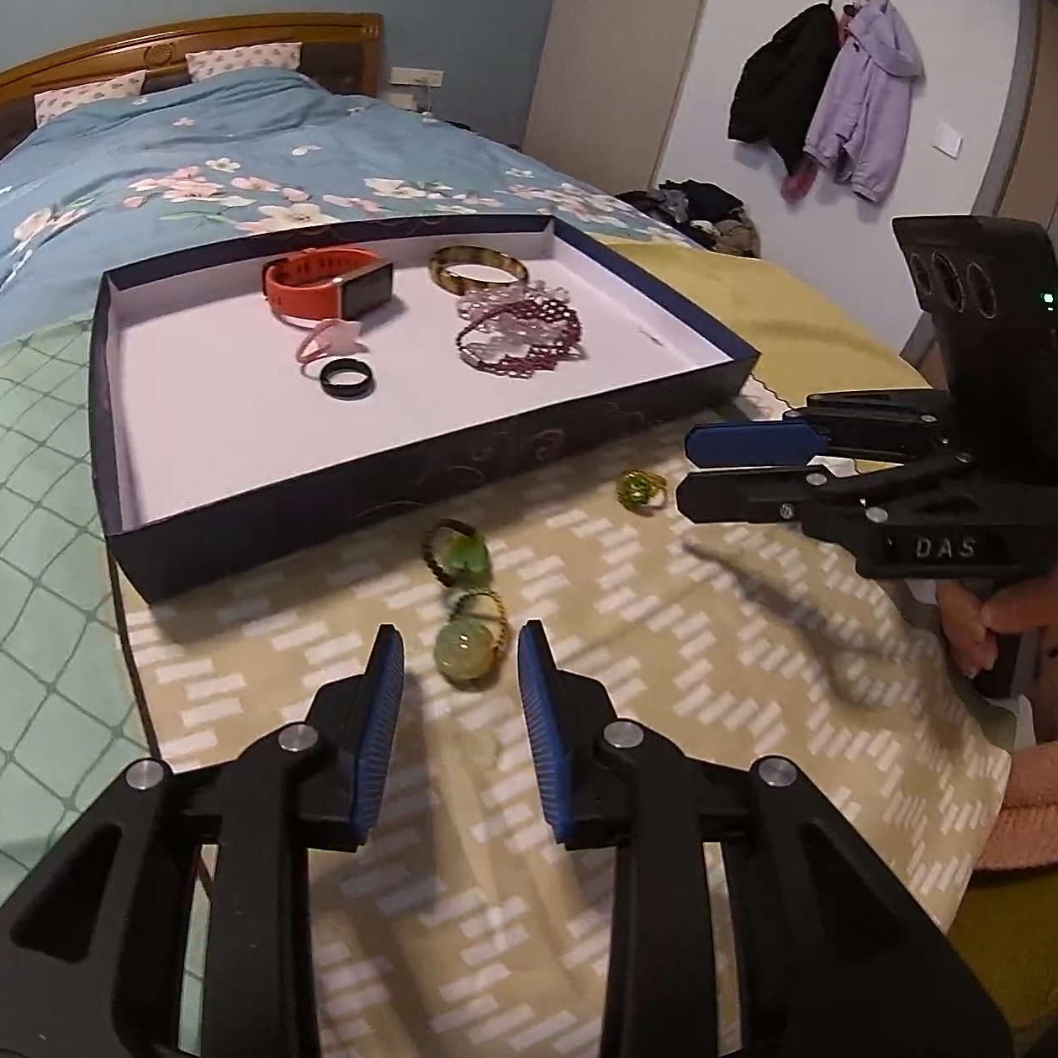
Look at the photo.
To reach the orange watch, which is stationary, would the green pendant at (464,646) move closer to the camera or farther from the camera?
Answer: farther
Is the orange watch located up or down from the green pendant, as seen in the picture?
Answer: up
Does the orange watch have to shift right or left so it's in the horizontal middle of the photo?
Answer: right
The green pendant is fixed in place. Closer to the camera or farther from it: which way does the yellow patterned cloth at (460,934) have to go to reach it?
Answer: farther
